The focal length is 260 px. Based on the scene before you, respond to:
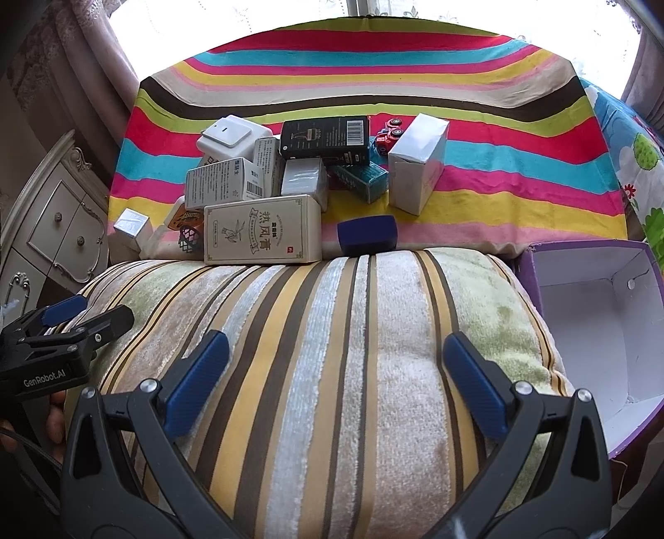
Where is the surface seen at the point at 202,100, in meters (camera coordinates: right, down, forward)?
(-0.290, -0.339, 0.421)

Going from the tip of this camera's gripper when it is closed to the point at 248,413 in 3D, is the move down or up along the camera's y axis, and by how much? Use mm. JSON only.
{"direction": "down", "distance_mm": 25}

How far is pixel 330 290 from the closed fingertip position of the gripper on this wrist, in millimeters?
22

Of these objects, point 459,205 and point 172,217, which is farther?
point 459,205

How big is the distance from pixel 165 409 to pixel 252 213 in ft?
0.520

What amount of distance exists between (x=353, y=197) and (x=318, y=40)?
0.534 metres

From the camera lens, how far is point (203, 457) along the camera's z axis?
6.2 centimetres

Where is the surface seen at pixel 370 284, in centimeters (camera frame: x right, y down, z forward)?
(1.9, 1.5, 14.2)

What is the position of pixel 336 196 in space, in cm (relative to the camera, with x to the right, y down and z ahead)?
(0.0, -6.4, 26.3)

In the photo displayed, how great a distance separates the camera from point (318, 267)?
176 mm

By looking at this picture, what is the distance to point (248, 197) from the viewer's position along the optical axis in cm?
20.5

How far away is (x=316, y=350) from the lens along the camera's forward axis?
0.345 ft

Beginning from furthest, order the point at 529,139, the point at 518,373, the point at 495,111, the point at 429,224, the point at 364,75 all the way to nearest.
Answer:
the point at 364,75 → the point at 495,111 → the point at 529,139 → the point at 429,224 → the point at 518,373

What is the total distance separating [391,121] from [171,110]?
43.8cm

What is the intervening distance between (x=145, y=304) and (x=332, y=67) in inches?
23.55

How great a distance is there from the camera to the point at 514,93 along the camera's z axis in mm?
335

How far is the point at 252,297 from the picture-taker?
5.54 inches

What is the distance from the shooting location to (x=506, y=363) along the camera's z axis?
8.8cm

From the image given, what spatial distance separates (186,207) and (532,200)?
372mm

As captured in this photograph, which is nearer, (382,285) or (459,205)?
(382,285)

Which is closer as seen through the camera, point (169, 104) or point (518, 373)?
point (518, 373)

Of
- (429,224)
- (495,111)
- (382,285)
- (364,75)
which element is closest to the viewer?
(382,285)

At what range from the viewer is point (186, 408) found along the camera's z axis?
65mm

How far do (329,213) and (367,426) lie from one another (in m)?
0.206

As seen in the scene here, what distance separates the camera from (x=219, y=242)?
0.643 feet

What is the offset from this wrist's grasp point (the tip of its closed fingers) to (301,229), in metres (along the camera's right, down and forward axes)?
(-0.026, -0.057, 0.056)

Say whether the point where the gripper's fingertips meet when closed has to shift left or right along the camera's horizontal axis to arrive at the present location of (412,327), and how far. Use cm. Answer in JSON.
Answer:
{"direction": "right", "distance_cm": 3.4}
